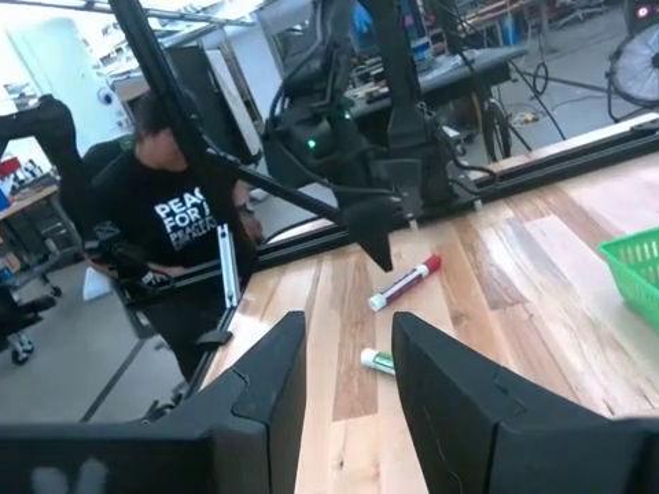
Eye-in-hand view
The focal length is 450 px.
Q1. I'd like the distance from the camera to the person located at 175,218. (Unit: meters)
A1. 0.898

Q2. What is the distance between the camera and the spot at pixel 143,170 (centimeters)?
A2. 87.4

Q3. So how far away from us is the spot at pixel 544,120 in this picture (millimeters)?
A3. 3450

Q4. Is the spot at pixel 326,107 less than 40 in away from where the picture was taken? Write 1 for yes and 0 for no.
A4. 1

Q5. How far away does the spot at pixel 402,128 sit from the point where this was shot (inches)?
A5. 27.2

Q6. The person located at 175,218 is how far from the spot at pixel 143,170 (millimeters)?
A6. 113

